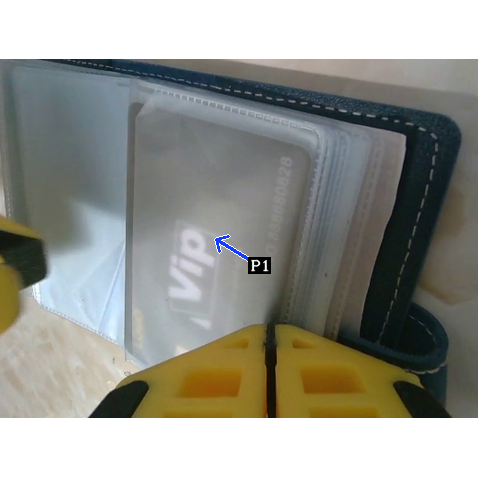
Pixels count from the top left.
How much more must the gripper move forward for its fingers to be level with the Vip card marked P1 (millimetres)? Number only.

11

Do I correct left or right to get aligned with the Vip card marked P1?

left

